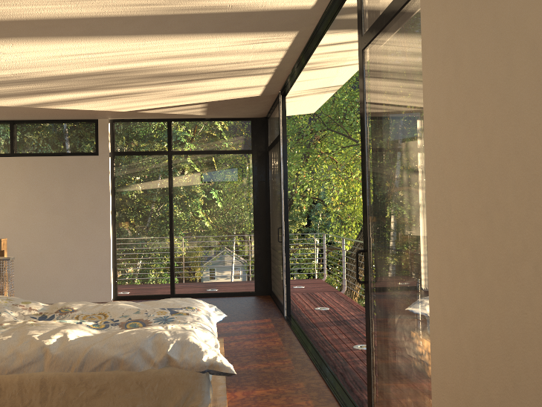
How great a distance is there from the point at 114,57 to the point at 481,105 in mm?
3262

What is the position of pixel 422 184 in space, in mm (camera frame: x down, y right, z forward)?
(-67, 545, 2357)

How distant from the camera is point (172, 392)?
123 inches

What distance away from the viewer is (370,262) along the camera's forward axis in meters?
3.19

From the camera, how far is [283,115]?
292 inches

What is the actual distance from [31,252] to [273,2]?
6.21 meters

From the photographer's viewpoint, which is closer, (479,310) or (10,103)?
(479,310)

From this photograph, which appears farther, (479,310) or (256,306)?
(256,306)

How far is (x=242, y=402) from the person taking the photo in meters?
4.15

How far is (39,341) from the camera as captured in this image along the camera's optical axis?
3198 mm

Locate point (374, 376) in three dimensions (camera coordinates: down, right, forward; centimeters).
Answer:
(83, 50, 317)

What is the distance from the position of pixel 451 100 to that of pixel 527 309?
711mm

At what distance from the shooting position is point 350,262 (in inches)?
483

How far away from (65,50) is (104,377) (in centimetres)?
209

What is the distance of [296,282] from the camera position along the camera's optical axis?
10.6m

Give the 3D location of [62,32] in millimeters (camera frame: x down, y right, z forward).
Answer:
(-968, -1177, 3707)

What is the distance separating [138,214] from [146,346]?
603cm

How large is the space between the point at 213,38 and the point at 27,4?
1493 millimetres

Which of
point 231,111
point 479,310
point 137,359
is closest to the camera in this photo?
point 479,310

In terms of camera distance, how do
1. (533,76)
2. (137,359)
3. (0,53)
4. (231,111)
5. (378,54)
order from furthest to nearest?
(231,111)
(0,53)
(137,359)
(378,54)
(533,76)

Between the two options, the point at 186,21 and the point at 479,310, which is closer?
the point at 479,310

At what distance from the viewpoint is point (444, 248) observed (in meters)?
2.06

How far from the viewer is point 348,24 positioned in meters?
4.72
